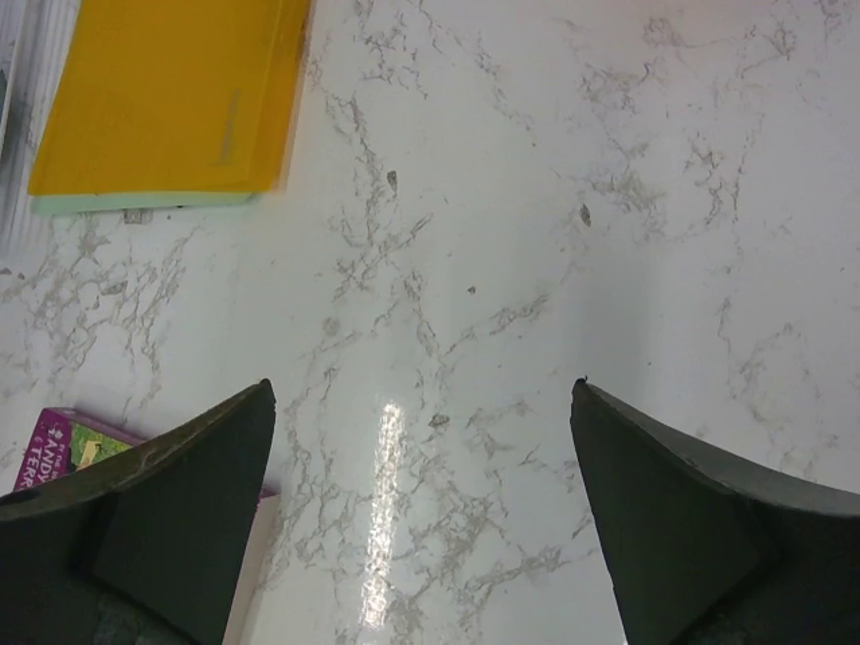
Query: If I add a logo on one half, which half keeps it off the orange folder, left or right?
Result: right
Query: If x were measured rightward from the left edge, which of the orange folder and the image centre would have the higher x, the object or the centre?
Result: the centre
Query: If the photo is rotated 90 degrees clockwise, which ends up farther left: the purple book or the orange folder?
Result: the purple book
